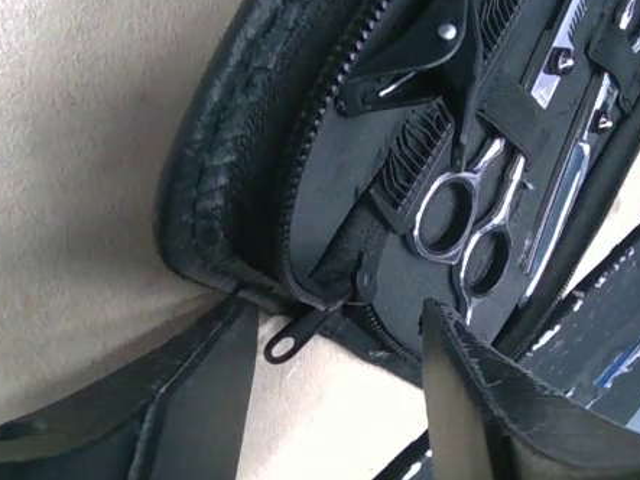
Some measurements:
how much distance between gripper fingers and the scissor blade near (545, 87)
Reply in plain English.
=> Measured at the fingertips, my distance to the scissor blade near (545, 87) is 10.1 centimetres.
